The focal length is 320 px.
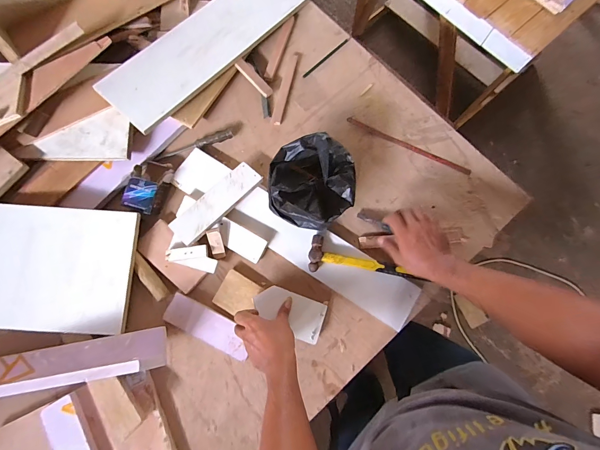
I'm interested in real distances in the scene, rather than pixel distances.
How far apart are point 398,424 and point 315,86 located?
728mm

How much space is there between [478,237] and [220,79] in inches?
28.00

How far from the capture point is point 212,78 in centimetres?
75.9

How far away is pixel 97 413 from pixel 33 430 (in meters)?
0.149

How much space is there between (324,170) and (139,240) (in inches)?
16.92

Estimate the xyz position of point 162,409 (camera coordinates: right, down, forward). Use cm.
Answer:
(-27.1, 36.3, 65.1)

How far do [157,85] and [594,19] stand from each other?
2.313 meters

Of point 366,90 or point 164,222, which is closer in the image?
point 164,222

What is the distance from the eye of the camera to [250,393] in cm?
66.5

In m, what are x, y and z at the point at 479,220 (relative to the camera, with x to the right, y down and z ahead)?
(0.405, -0.011, 0.712)

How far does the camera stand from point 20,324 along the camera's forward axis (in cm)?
65.9

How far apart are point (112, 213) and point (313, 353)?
52.1 centimetres

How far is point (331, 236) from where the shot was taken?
696mm

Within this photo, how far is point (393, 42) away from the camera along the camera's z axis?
174.0 cm

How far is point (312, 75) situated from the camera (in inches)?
31.72

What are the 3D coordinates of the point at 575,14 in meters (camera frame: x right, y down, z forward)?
(0.913, -0.701, 1.010)

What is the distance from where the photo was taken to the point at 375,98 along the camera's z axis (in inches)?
30.94

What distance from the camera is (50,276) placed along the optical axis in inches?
26.38

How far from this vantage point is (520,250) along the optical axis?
1.617 m

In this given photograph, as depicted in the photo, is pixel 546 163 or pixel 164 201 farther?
pixel 546 163

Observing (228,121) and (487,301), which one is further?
(228,121)

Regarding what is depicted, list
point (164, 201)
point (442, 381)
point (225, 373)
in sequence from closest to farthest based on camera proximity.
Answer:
point (442, 381) < point (225, 373) < point (164, 201)

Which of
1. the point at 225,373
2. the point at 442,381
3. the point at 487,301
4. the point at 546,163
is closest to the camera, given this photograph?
the point at 487,301
